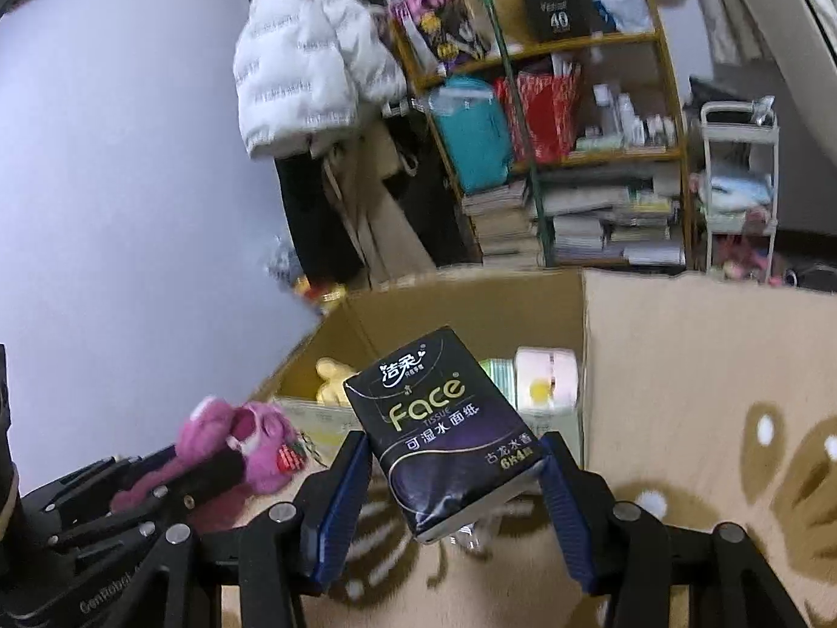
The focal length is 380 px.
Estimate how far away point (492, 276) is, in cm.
32.0
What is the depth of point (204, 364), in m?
1.036
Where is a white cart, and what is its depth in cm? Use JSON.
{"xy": [713, 131], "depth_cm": 55.8}
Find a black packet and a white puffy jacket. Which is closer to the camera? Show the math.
Black packet: pixel (453, 449), depth ≈ 11.1 cm
White puffy jacket: pixel (312, 60), depth ≈ 63.7 cm
Depths: 11.1 < 63.7
Answer: black packet
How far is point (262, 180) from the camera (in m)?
1.101
